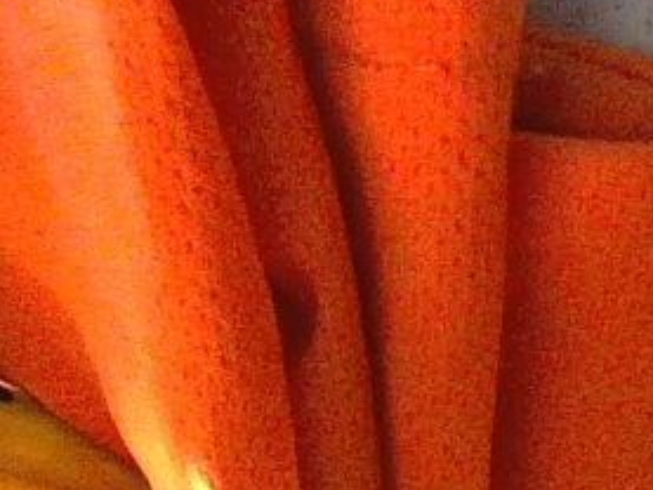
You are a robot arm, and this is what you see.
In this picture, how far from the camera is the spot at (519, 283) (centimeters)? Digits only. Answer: 7.3
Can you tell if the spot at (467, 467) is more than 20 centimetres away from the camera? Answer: No.
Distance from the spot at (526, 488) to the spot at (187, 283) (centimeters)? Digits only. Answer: 3.4
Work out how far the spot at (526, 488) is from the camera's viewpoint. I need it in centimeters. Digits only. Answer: 7.8
